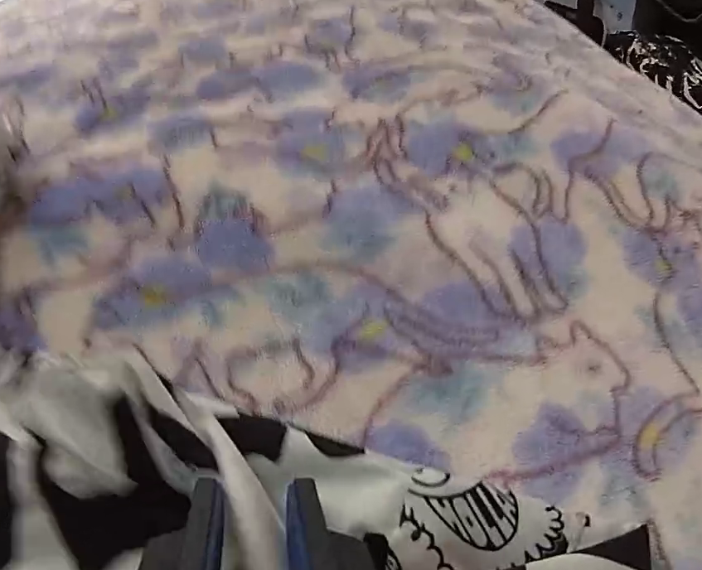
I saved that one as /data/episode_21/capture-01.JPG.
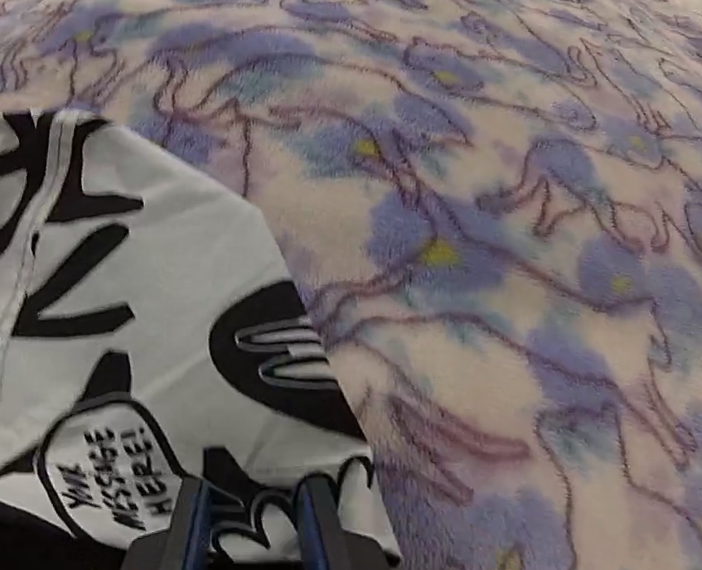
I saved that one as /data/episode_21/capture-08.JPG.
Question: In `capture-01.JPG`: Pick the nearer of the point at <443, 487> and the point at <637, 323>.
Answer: the point at <443, 487>

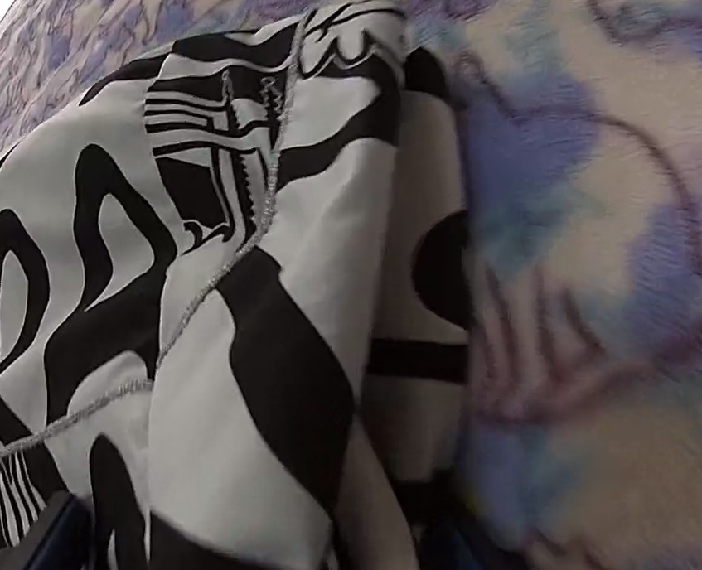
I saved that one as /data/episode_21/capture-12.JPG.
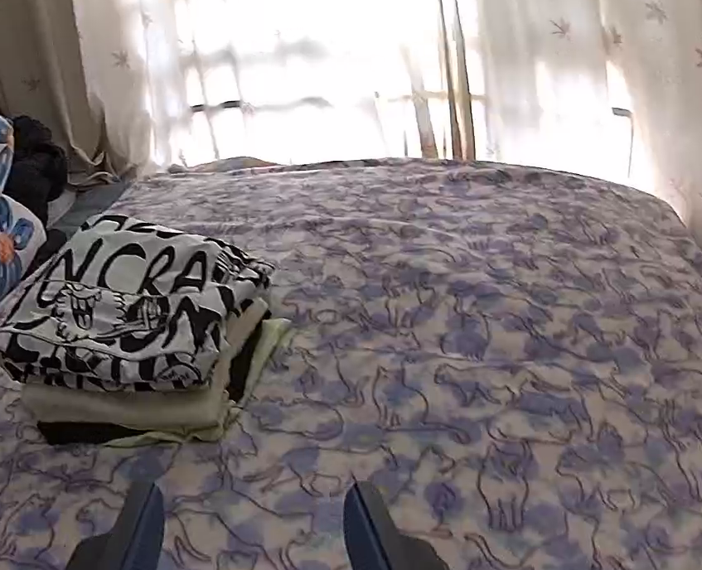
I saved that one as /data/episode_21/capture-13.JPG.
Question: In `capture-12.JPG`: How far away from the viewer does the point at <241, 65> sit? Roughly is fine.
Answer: about 0.13 m

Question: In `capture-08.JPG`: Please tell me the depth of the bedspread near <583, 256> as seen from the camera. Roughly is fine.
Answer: about 0.20 m

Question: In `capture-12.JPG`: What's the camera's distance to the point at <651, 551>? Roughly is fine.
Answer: about 0.07 m

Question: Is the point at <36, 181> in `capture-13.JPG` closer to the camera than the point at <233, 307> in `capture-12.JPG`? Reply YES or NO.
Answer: NO

